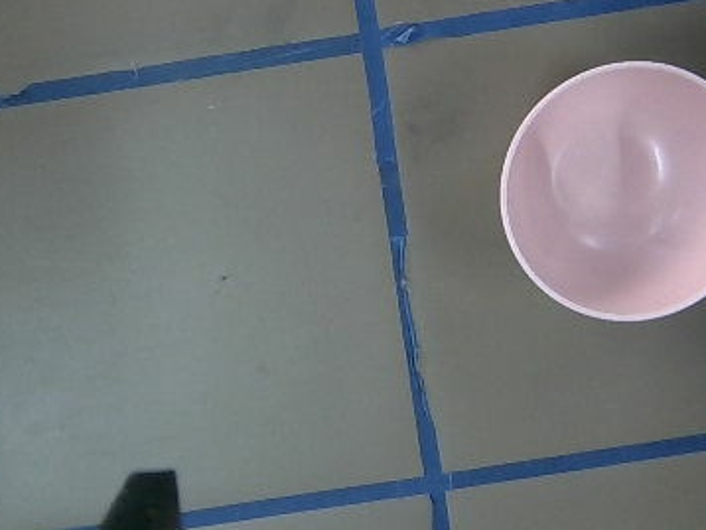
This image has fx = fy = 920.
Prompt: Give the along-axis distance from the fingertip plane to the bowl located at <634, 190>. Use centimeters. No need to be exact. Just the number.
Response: 31

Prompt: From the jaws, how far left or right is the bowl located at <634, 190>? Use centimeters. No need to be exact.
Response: right: 11

